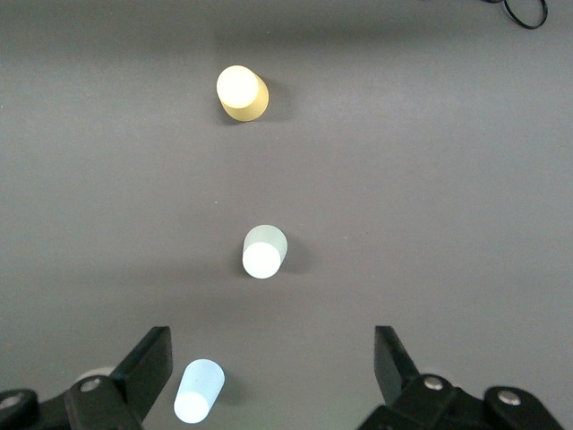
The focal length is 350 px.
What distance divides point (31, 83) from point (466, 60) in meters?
0.697

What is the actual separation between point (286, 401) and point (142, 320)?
1.008 feet

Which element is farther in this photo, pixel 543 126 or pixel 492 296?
pixel 492 296

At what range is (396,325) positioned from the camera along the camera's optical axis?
62.4 cm

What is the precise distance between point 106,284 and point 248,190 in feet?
1.001

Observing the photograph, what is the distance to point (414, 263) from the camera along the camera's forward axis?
60.4cm

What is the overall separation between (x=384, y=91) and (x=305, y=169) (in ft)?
0.581

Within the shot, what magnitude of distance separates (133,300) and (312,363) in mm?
343

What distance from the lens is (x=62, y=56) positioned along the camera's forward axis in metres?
0.547

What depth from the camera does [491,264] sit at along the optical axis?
0.603 metres

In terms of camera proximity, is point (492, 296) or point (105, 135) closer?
point (105, 135)

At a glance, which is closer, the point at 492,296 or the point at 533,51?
the point at 533,51

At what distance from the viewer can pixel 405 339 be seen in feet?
2.063

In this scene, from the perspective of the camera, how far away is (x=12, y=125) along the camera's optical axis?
0.565 m

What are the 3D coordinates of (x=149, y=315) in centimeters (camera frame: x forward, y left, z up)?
(62.2, 25.2, -17.9)

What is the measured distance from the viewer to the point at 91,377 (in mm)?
109

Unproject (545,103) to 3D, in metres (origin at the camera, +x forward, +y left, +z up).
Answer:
(0.556, -0.416, 0.183)

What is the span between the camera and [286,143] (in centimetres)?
56.9

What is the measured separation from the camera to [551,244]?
0.596 meters

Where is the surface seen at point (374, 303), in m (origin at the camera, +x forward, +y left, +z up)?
(0.617, -0.153, -0.155)

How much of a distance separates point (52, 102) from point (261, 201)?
14.81 inches
